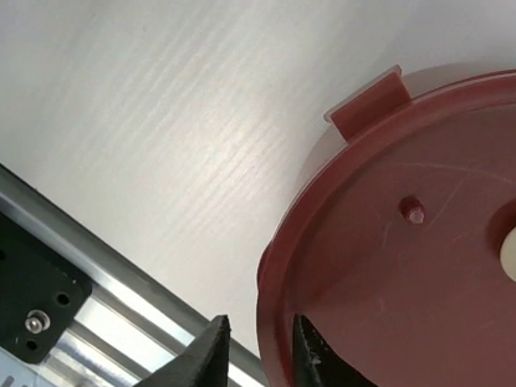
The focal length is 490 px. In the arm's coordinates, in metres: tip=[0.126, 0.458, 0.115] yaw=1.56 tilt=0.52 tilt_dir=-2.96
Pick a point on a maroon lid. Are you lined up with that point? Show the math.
Maroon lid: at (384, 251)
Spot straight below the gripper: (258, 316)
Offset right in the picture ≈ 0.037 m
Offset up in the picture ≈ 0.020 m
Picture right, in the arm's axes = (cos(yaw), sin(yaw)) = (cos(1.56), sin(1.56)) = (0.011, 1.000)
Picture up, in the arm's axes = (-sin(yaw), cos(yaw)) = (-1.000, 0.011)
Move = offset right * picture right + offset up * picture up = 0.037 * (0.011, 1.000) + 0.020 * (-1.000, 0.011) = (-0.020, 0.037) m
New position = tip + move = (0.126, 0.458) + (-0.020, 0.037) = (0.106, 0.495) m
Distance to move = sqrt((-0.020)^2 + 0.037^2) = 0.042 m
Lined up (within 0.02 m)? 0.042 >= 0.02, so no
